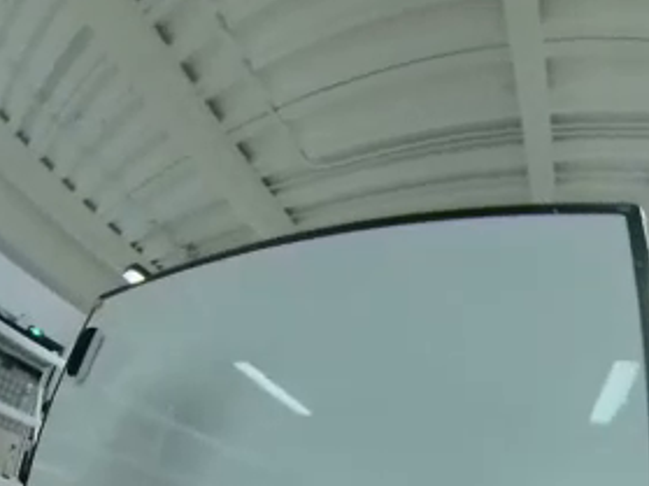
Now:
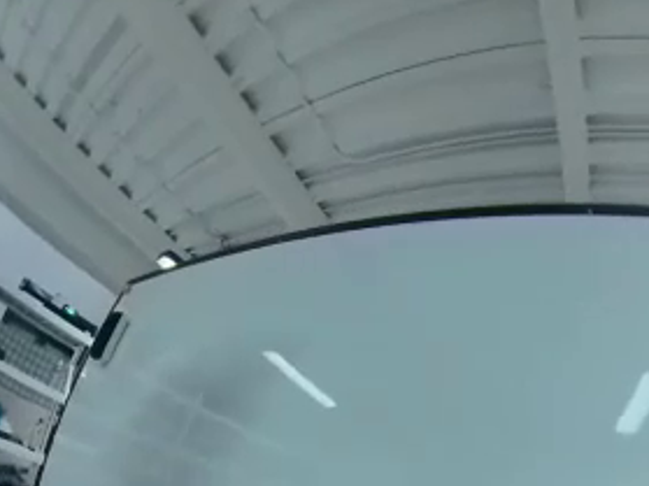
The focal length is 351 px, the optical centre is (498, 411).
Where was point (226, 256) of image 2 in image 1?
[196, 268]
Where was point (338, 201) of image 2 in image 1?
[305, 207]
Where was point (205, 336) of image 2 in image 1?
[177, 349]
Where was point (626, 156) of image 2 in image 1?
[590, 154]
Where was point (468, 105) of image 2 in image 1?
[432, 107]
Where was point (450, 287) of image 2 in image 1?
[419, 290]
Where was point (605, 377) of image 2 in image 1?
[573, 371]
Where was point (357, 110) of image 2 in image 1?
[320, 115]
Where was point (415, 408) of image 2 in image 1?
[390, 410]
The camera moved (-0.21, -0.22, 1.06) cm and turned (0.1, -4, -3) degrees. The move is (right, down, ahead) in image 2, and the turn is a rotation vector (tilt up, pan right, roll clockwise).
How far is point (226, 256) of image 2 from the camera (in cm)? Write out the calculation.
In image 1: (196, 268)
Lens distortion: too large to triangulate
Depth by eye ≈ 51.2 cm
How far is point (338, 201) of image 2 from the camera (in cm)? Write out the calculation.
In image 1: (305, 207)
Lens distortion: too large to triangulate
Depth by eye ≈ 179.6 cm
